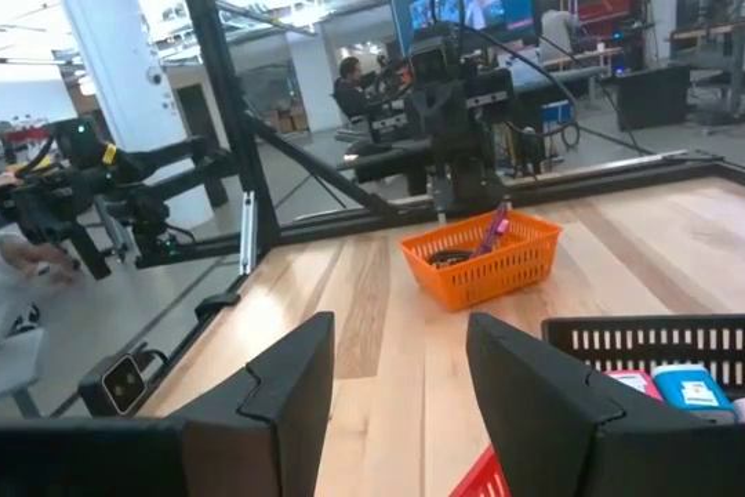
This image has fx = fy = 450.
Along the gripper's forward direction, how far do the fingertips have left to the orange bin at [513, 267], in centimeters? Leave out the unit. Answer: 34.0
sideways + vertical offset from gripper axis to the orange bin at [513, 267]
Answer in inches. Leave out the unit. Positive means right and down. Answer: +6.0, +5.0
